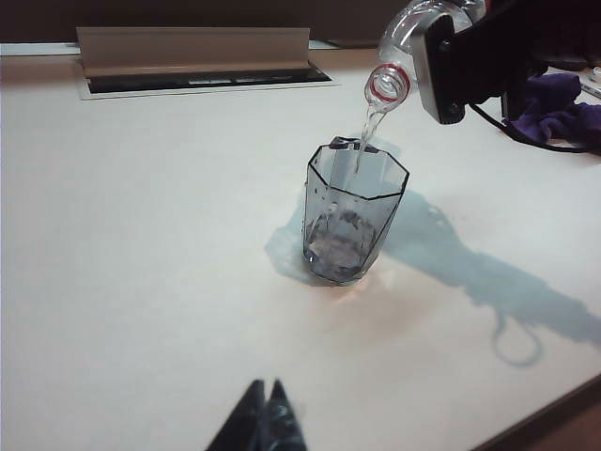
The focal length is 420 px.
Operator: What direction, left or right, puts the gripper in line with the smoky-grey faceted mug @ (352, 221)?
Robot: The smoky-grey faceted mug @ (352, 221)? right.
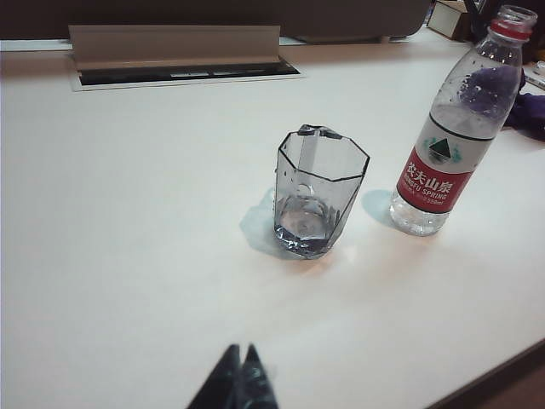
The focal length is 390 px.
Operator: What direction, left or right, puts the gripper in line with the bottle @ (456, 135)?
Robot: The bottle @ (456, 135)? right.
